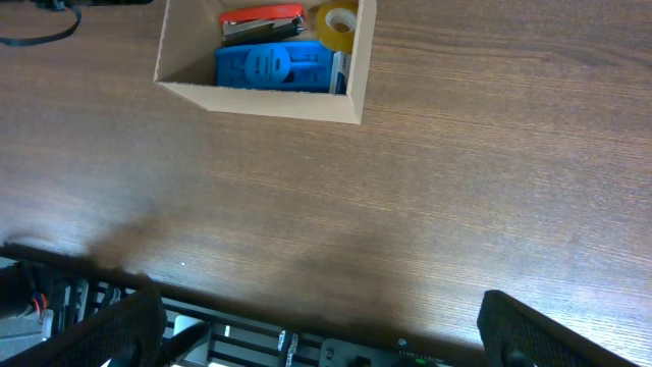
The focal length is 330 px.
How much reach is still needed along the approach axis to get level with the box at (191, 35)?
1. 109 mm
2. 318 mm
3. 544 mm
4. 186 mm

2. 318 mm

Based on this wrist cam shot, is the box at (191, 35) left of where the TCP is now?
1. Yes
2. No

1. Yes

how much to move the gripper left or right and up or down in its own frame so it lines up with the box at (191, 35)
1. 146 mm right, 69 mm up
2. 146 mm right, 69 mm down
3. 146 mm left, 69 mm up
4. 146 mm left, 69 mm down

3. 146 mm left, 69 mm up

